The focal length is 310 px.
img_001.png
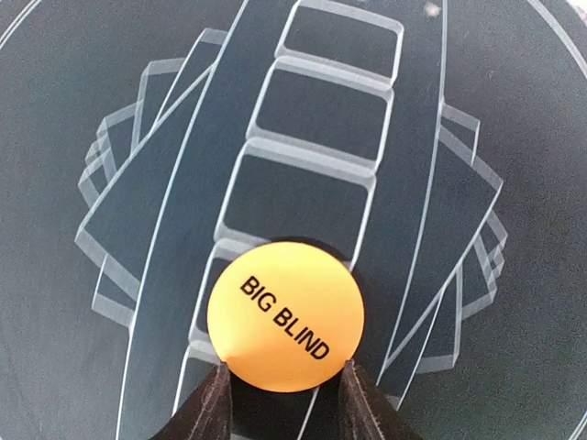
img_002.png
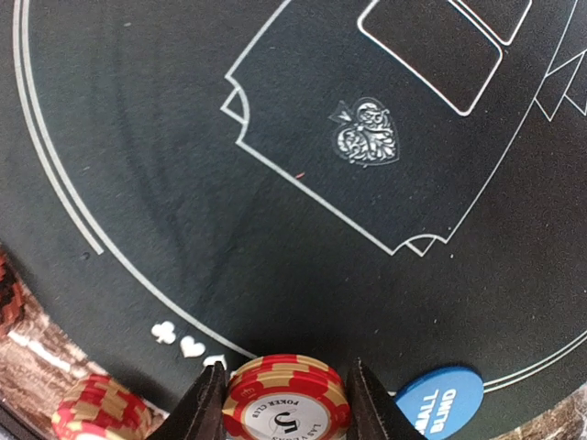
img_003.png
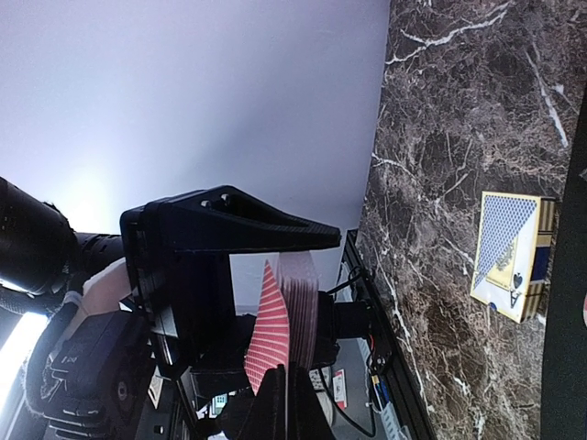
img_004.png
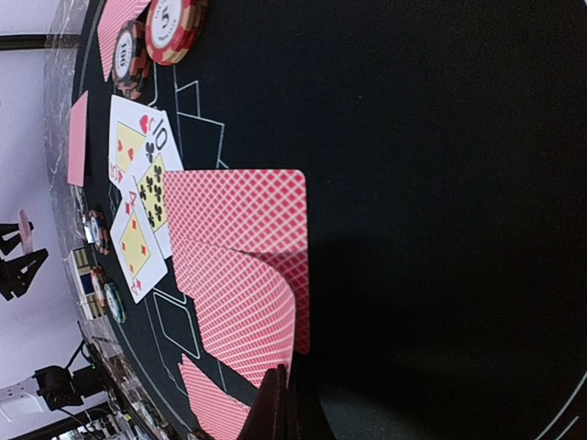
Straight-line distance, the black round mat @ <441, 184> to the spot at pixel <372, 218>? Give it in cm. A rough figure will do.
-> 2 centimeters
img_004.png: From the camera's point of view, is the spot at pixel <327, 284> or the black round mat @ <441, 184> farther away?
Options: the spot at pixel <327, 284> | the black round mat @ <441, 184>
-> the spot at pixel <327, 284>
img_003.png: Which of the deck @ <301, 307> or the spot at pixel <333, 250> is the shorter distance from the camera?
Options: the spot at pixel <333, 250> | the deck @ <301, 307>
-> the deck @ <301, 307>
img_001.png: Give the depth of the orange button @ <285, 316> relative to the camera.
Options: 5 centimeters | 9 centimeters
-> 9 centimeters
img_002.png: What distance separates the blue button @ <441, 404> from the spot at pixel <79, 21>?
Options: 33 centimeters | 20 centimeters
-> 20 centimeters
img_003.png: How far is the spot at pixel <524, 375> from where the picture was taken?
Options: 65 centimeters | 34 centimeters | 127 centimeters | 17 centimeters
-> 17 centimeters
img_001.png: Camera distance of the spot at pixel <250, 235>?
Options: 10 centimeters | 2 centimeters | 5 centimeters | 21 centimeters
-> 10 centimeters
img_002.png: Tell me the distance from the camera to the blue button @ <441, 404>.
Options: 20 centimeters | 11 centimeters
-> 11 centimeters
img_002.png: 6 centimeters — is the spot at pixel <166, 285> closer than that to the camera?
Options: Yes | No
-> No
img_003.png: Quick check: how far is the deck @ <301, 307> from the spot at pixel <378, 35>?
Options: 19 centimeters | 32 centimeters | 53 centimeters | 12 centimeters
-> 53 centimeters
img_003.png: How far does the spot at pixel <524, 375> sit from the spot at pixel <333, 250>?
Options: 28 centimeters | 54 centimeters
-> 54 centimeters
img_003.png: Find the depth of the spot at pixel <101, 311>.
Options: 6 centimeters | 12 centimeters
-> 12 centimeters
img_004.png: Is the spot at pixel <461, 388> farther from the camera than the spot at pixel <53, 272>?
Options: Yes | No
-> No
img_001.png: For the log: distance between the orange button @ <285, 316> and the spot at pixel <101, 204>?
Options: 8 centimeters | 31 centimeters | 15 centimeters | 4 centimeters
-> 8 centimeters
